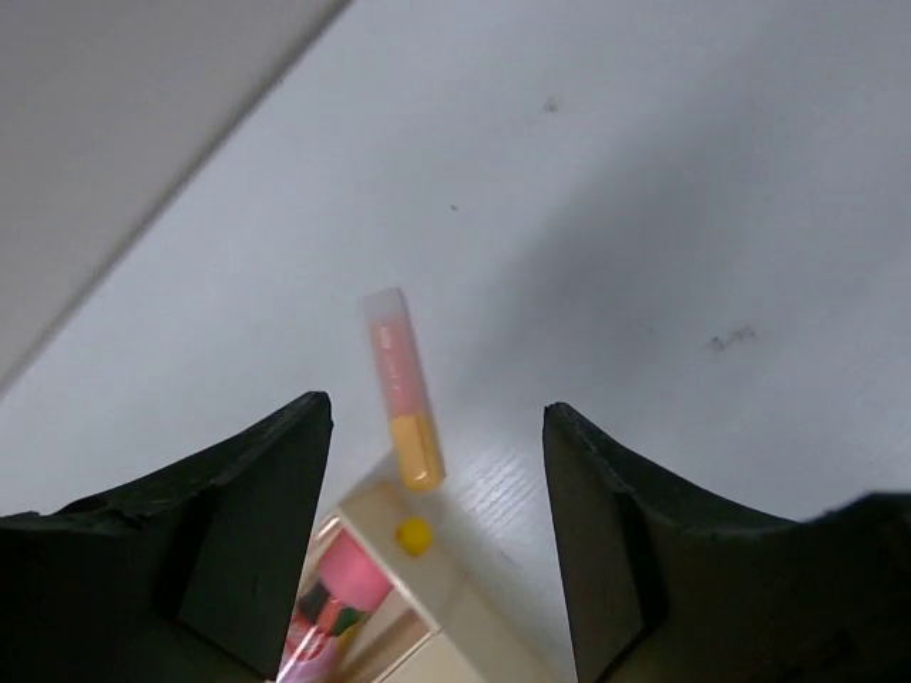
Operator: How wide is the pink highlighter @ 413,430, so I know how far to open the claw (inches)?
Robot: about 1.0 in
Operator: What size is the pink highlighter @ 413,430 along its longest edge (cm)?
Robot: about 12.0 cm
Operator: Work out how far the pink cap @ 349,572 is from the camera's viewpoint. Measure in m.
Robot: about 0.287 m
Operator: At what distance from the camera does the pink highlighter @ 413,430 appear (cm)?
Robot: about 32.1 cm
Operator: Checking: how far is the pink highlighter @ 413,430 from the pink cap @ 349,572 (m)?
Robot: about 0.083 m
